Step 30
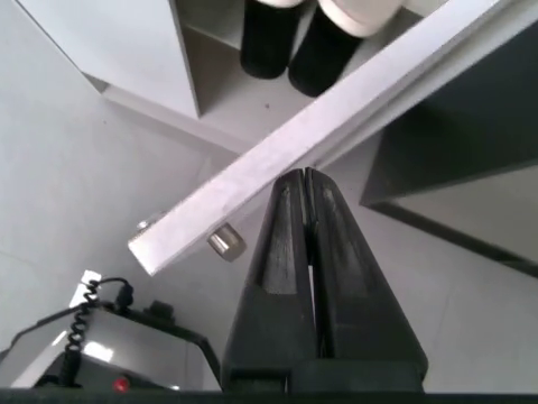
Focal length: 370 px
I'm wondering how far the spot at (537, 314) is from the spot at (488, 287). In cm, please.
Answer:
18.1 cm
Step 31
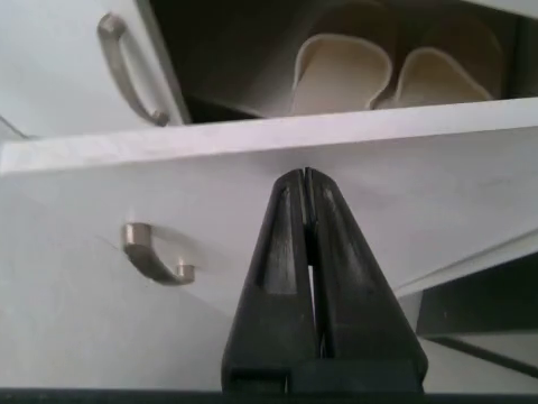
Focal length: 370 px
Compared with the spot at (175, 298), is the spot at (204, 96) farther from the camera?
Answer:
no
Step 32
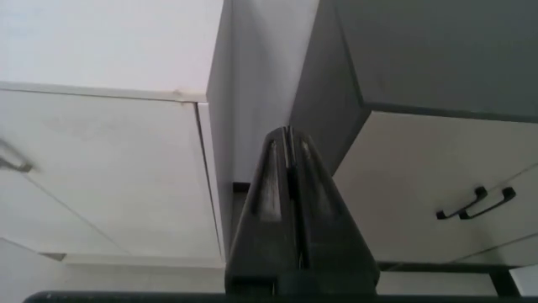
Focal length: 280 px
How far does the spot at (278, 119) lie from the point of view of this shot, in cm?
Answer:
79.3 cm
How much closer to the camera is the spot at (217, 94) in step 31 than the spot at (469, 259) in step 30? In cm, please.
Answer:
73.4 cm
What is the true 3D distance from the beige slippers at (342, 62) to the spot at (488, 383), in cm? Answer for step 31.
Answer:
92.4 cm
